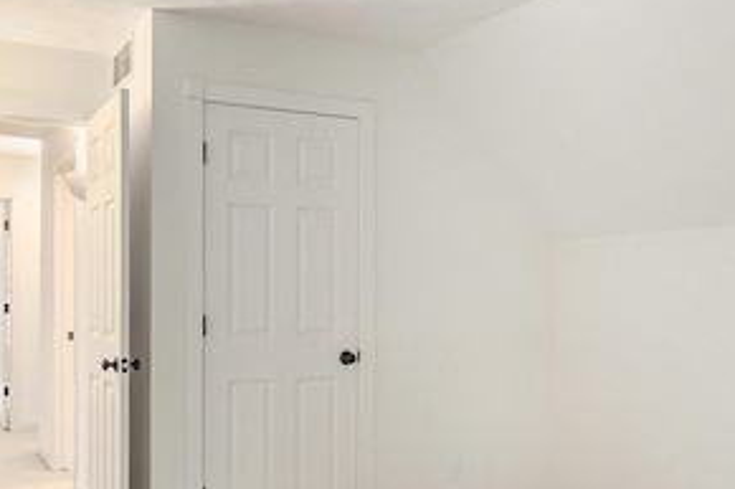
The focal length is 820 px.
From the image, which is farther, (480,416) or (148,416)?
(480,416)

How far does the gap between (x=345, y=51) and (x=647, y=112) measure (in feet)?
4.52

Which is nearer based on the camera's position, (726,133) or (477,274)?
(726,133)

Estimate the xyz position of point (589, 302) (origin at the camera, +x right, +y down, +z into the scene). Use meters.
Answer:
(1.14, 0.32, 4.43)

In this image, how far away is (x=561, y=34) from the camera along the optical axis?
3593 mm

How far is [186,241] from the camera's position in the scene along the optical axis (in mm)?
3494

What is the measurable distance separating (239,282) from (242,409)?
0.57 m

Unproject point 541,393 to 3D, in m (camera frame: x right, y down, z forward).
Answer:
(0.93, 0.82, 4.52)

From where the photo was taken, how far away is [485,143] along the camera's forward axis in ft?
14.5

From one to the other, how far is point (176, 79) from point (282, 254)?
0.91 metres

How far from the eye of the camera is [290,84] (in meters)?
3.83

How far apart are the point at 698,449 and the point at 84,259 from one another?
3063mm

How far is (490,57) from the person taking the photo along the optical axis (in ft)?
13.0

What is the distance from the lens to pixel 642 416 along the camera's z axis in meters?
4.10

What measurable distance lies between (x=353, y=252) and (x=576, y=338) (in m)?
1.38

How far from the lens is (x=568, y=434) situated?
4.47 meters

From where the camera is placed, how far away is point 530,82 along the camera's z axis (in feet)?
12.8

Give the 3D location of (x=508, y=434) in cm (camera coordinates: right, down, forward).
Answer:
(73, 102, 437)

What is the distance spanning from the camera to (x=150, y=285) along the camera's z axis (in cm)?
343

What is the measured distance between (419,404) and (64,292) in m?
2.77

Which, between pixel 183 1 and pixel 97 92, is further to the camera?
pixel 97 92
